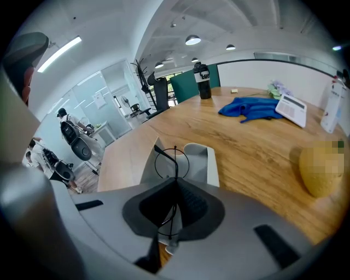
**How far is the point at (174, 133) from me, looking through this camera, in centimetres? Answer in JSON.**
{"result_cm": 26.3}

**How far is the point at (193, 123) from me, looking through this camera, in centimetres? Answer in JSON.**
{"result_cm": 27.6}

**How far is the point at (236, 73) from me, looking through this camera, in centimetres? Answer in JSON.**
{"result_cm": 45.8}

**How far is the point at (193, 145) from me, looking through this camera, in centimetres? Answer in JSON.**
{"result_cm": 15.8}

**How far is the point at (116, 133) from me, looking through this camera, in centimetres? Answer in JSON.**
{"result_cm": 255.6}

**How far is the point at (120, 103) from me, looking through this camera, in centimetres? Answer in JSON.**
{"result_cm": 423.3}

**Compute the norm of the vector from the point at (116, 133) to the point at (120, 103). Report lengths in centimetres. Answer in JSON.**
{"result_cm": 284.3}

